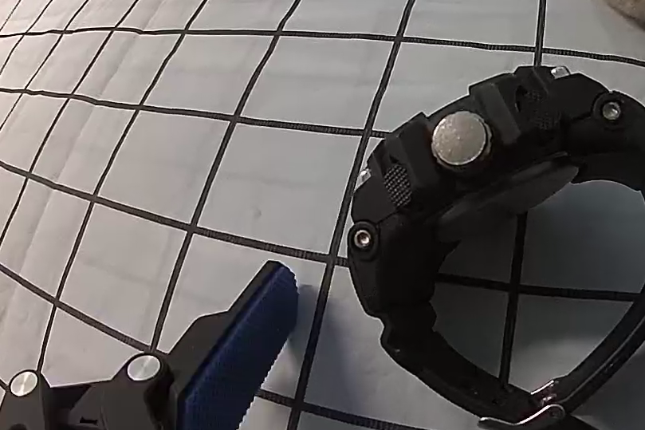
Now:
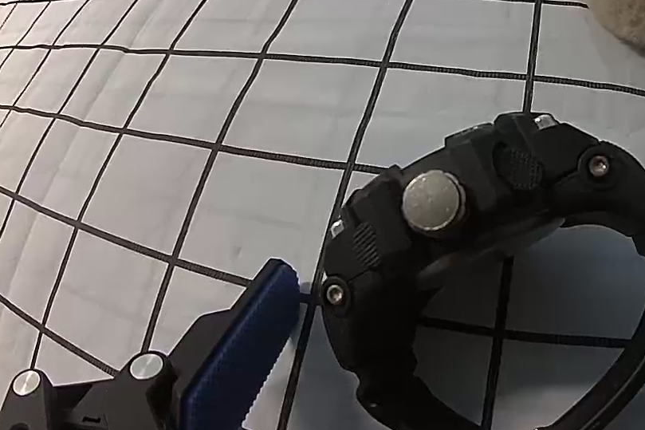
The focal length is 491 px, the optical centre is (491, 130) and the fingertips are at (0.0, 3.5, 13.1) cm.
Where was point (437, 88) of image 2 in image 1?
[450, 59]
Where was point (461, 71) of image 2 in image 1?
[472, 44]
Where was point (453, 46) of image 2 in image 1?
[464, 22]
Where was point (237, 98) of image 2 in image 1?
[255, 72]
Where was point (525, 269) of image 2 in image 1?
[538, 227]
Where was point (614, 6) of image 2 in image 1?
out of view
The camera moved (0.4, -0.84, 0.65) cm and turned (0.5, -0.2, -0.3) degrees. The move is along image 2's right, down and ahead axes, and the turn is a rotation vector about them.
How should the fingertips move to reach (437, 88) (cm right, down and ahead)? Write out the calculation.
In image 1: (450, 59)
Lens distortion: small
Without the rotation = (450, 59) rotated by (-0.5, 0.2, 0.3) degrees = (452, 63)
Shift in y = 63 - 88 = -25 px
Pixels from centre = 63 - 130 = -67 px
Depth = (focal length * move down - pixels from centre * move ahead) / shift = (491 * (-0.84) - (-67) * 0.65) / (-25) = (-412.44 - (-43.55)) / (-25) = -368.89 / (-25) = 14.8 cm
Right of the camera = (x - centre x) * depth / focal length = (437 - 491) * 14.8 / 491 = -1.6 cm
Down from the camera = (y - centre y) * depth / focal length = (88 - 130) * 14.8 / 491 = -1.3 cm
From the fingertips = (right, down, depth) - fingertips = (-1.6, -1.3, 14.8) - (0.0, 3.5, 13.1) = (-1.6, -4.8, 1.7) cm
Would closing now pinch that exact spot? no
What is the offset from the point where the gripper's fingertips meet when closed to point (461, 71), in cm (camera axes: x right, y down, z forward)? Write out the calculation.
In image 1: (472, 44)
Lens distortion: small
Without the rotation = (472, 44) rotated by (-0.5, 0.2, 0.3) degrees = (474, 48)
Shift in y = 48 - 71 = -23 px
Pixels from centre = 48 - 130 = -82 px
Depth = (focal length * move down - pixels from centre * move ahead) / shift = (491 * (-0.84) - (-82) * 0.65) / (-23) = (-412.44 - (-53.3)) / (-23) = -359.14 / (-23) = 15.6 cm
Right of the camera = (x - centre x) * depth / focal length = (461 - 491) * 15.6 / 491 = -1.0 cm
Down from the camera = (y - centre y) * depth / focal length = (71 - 130) * 15.6 / 491 = -1.9 cm
From the fingertips = (right, down, depth) - fingertips = (-1.0, -1.9, 15.6) - (0.0, 3.5, 13.1) = (-1.0, -5.4, 2.5) cm
Would closing now pinch that exact spot? no
